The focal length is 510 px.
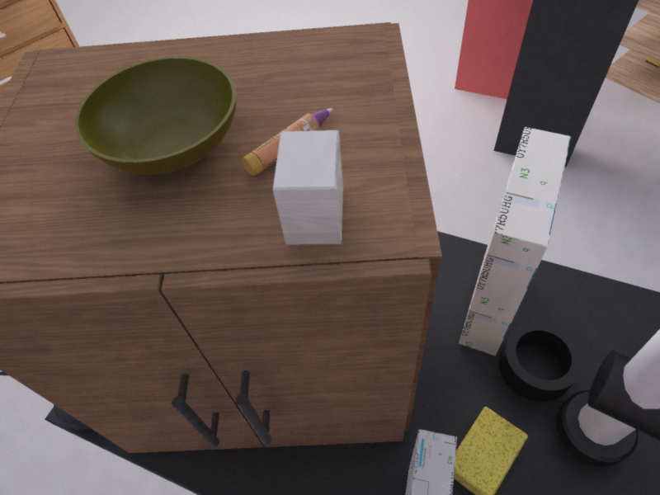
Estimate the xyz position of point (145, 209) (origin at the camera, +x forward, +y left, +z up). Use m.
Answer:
(0.413, 0.150, 0.031)

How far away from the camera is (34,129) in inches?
18.98

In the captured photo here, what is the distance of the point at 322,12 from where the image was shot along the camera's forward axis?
2594mm

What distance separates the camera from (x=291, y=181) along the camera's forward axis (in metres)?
0.333

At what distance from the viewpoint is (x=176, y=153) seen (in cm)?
38.7

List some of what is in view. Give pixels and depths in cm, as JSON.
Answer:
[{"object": "sponge", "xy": [487, 453], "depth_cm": 66.3}, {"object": "box", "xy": [516, 238], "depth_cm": 55.4}, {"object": "bowl", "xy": [157, 115], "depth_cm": 47.3}, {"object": "block", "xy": [309, 187], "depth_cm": 32.9}]

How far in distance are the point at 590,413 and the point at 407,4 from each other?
7.935 ft

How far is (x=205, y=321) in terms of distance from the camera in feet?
1.339

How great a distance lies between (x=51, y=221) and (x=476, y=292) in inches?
19.44

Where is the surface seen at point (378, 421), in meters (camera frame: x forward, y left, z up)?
(0.638, -0.060, -0.219)

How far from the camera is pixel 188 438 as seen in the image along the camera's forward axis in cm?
67.7

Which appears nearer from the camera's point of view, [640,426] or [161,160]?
[161,160]

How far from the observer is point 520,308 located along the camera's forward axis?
2.697 ft

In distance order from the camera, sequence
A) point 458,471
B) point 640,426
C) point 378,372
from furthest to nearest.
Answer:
point 458,471 → point 640,426 → point 378,372

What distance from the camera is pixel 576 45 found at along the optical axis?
151.5cm

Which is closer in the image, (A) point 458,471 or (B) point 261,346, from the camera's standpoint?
(B) point 261,346

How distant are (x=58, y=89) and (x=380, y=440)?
0.582 meters

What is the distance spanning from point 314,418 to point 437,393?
22.1 centimetres
